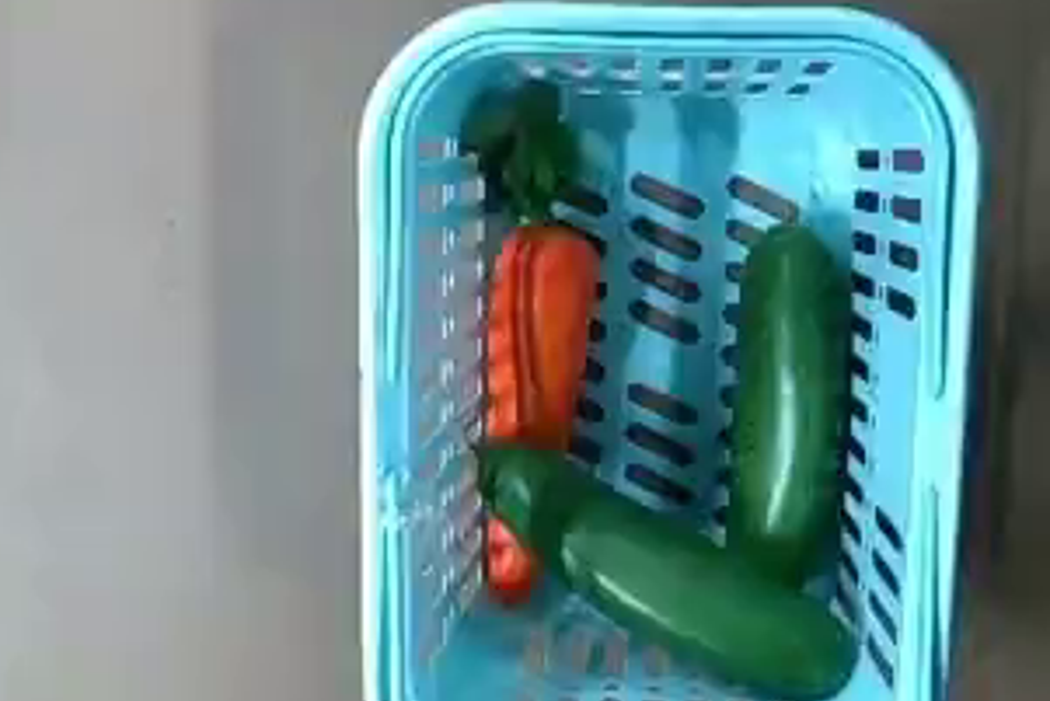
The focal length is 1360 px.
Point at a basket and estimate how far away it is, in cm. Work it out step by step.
Position in the image: (413, 685)
Edge pixels: (361, 416), (975, 416)
Size in pixels = 975 - 361 = 614 px
Real size ~ 20.0 cm
Distance from the camera = focal length * real size / size in pixels = 1360 * 20.0 / 614 = 44.3 cm
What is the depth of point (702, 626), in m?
0.52
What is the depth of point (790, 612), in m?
0.53
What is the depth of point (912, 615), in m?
0.46
